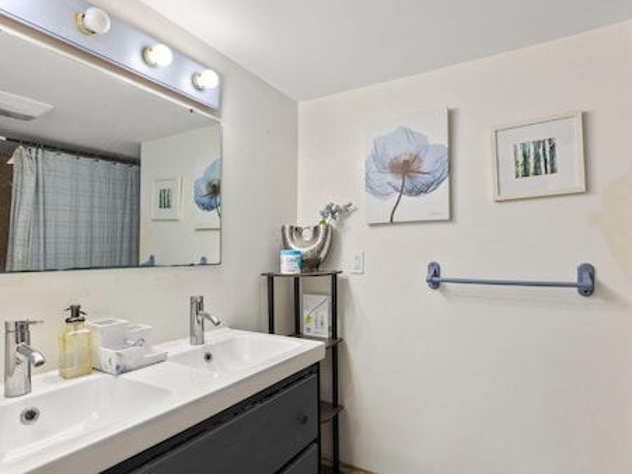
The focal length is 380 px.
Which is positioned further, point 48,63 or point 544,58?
point 544,58

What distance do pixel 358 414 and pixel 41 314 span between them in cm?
160

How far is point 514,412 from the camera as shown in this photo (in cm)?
167

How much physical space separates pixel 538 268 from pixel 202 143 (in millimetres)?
1567

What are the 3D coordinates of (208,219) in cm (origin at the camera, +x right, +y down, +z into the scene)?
(-48, -7, 171)

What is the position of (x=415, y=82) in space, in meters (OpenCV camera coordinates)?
(0.51, -0.78, 1.98)

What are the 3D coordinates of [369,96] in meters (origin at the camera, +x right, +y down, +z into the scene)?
(0.29, -0.76, 2.11)

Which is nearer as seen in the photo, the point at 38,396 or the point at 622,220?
the point at 38,396

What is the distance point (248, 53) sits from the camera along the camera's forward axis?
182 centimetres

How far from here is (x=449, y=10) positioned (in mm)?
1494

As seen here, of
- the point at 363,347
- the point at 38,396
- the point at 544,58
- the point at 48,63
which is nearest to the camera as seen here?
the point at 38,396

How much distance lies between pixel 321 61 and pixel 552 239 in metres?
1.32

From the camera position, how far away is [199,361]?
4.71ft

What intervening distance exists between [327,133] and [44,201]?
148 cm

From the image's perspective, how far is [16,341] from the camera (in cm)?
97

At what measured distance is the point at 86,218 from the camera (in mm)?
1262

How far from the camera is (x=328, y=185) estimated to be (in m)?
2.20

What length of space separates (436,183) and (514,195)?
0.35m

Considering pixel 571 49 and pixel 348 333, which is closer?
pixel 571 49

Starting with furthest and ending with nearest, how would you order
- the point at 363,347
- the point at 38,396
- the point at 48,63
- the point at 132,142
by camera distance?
the point at 363,347 → the point at 132,142 → the point at 48,63 → the point at 38,396

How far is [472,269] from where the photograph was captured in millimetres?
1781

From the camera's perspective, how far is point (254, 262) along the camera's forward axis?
1.96 meters

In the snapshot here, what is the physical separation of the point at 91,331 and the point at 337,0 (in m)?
1.42
